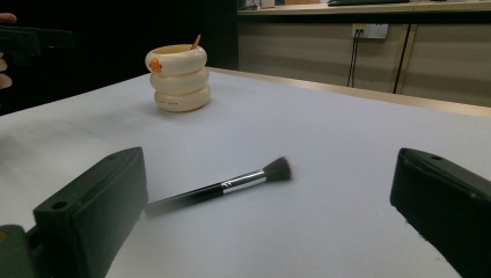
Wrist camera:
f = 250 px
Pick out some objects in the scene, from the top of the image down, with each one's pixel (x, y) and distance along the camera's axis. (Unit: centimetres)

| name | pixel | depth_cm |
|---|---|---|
| white power outlet | [368, 30] | 130.6 |
| cream ribbed cup | [178, 73] | 39.8 |
| black makeup brush | [279, 169] | 25.9 |

